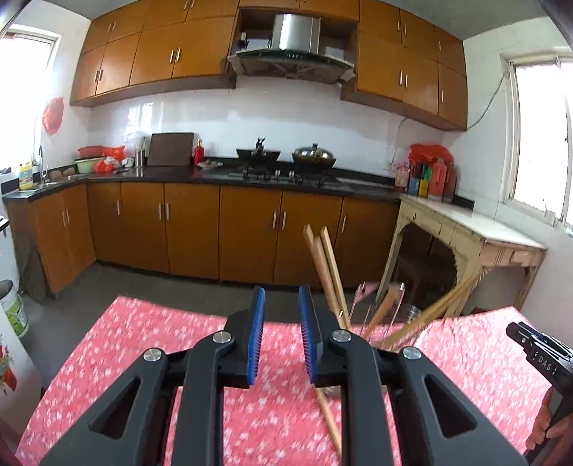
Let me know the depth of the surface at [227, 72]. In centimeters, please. about 131.6 cm
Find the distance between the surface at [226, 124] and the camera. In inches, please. about 67.7 in
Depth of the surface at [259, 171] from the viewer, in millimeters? about 1559 mm
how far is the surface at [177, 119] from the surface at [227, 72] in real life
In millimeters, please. about 661 mm
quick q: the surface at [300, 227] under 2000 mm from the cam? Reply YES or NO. YES
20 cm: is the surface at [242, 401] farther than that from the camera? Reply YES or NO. YES
